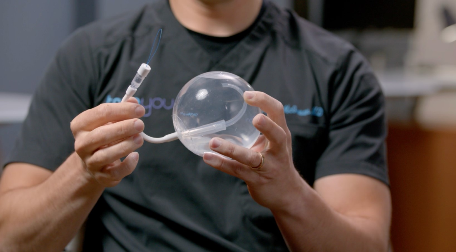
How much jaw opening does the blue thread require? Tell me briefly.
Answer: Somewhere near 0.7 centimetres.
I want to know how far the blue thread is from the camera. Tell me briefly.
Answer: About 70.9 centimetres.
How long is the blue thread in reality? Tell me briefly.
Answer: Looks like 4.3 centimetres.
